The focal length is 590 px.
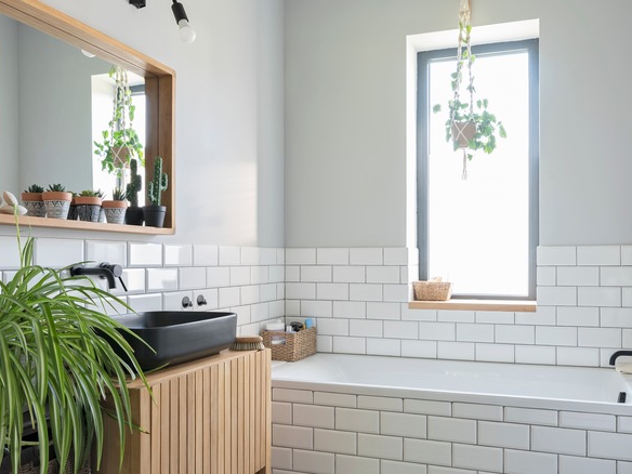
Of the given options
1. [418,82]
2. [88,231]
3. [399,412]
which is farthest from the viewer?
[418,82]

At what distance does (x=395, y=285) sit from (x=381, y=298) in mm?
121

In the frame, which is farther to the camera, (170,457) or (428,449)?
(428,449)

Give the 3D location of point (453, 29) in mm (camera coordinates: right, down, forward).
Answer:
(822, -1235, 3494)

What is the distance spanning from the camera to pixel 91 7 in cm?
230

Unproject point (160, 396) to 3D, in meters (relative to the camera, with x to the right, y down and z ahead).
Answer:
(-0.45, 0.47, 1.78)

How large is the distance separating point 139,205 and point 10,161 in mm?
633

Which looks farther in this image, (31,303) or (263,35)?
(263,35)

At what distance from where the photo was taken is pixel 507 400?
2.52 meters

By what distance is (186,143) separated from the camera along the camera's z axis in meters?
2.85

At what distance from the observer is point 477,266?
3.71 meters

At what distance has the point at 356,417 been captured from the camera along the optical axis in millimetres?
2775

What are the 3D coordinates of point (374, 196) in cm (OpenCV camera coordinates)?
(36, -25, 365)

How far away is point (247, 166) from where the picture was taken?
3404 millimetres

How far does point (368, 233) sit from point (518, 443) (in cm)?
157

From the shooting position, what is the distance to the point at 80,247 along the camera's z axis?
223 cm

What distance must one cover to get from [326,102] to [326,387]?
72.7 inches

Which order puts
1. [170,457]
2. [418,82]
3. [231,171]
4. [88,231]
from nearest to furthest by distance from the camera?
[170,457]
[88,231]
[231,171]
[418,82]

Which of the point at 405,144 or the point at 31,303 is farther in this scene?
the point at 405,144

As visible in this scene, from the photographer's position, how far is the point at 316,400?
9.35 feet

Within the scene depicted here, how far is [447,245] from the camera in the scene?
380 cm

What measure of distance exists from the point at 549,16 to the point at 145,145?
7.63 feet

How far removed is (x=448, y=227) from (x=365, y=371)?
3.49 feet
